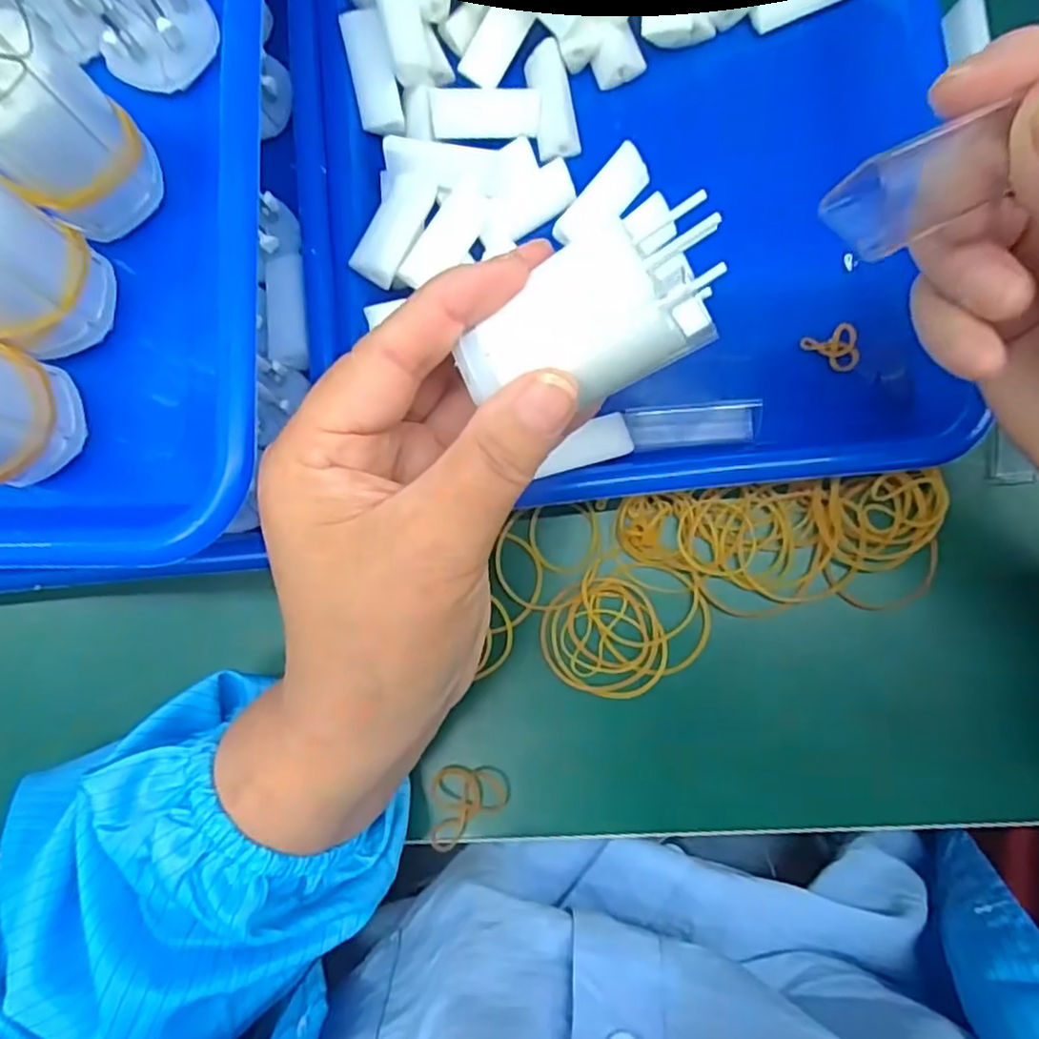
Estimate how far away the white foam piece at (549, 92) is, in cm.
29.2
